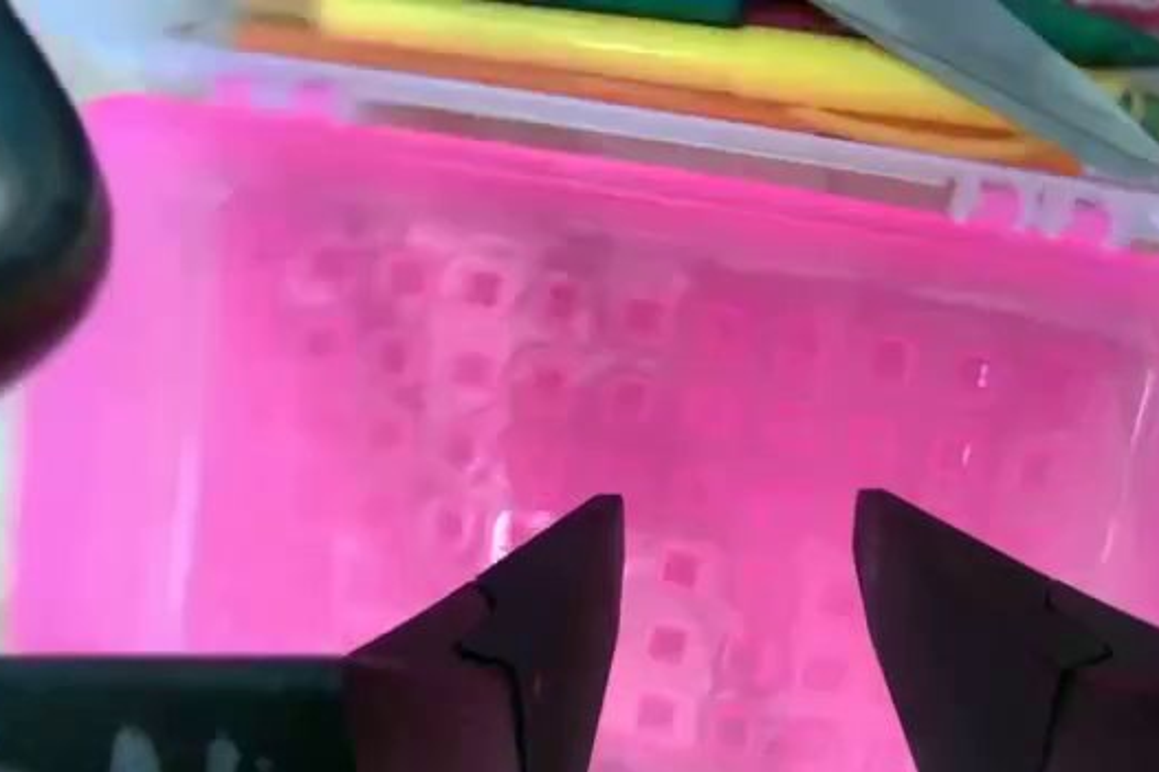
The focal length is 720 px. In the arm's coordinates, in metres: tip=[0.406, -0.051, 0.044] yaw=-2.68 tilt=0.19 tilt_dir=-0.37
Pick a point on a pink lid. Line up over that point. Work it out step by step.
Pink lid: at (627, 396)
Going straight down, the gripper lands at: (752, 454)
Gap right in the image ≈ -0.026 m
Gap up in the image ≈ 0.012 m
Image right, in the arm's axes = (cos(yaw), sin(yaw)) = (cos(-2.68), sin(-2.68)) = (-0.895, -0.445)
Image up, in the arm's axes = (-sin(yaw), cos(yaw)) = (0.445, -0.895)
Move = gap right × image right + gap up × image up = -0.026 × (-0.895, -0.445) + 0.012 × (0.445, -0.895) = (0.029, 0.001) m
Goal = tip + move = (0.406, -0.051) + (0.029, 0.001) = (0.435, -0.050) m
Length of the move = √(0.029² + 0.001²) = 0.029 m
Lined up already (within 0.02 m)? 0.029 ≥ 0.02, so no
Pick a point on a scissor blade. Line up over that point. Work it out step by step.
Scissor blade: at (1003, 80)
Going straight down, the gripper lands at: (752, 454)
Gap right in the image ≈ 0.043 m
Gap up in the image ≈ 0.071 m
Image right, in the arm's axes = (cos(yaw), sin(yaw)) = (cos(-2.68), sin(-2.68)) = (-0.895, -0.445)
Image up, in the arm's axes = (-sin(yaw), cos(yaw)) = (0.445, -0.895)
Move = gap right × image right + gap up × image up = 0.043 × (-0.895, -0.445) + 0.071 × (0.445, -0.895) = (-0.007, -0.083) m
Goal = tip + move = (0.406, -0.051) + (-0.007, -0.083) = (0.399, -0.134) m
Length of the move = √((-0.007)² + (-0.083)²) = 0.083 m
Lined up already (within 0.02 m)? 0.083 ≥ 0.02, so no
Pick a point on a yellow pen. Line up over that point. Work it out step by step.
Yellow pen: at (696, 45)
Going straight down, the gripper lands at: (752, 454)
Gap right in the image ≈ -0.011 m
Gap up in the image ≈ 0.078 m
Image right, in the arm's axes = (cos(yaw), sin(yaw)) = (cos(-2.68), sin(-2.68)) = (-0.895, -0.445)
Image up, in the arm's axes = (-sin(yaw), cos(yaw)) = (0.445, -0.895)
Move = gap right × image right + gap up × image up = -0.011 × (-0.895, -0.445) + 0.078 × (0.445, -0.895) = (0.045, -0.065) m
Goal = tip + move = (0.406, -0.051) + (0.045, -0.065) = (0.451, -0.116) m
Length of the move = √(0.045² + (-0.065)²) = 0.079 m
Lined up already (within 0.02 m)? 0.079 ≥ 0.02, so no
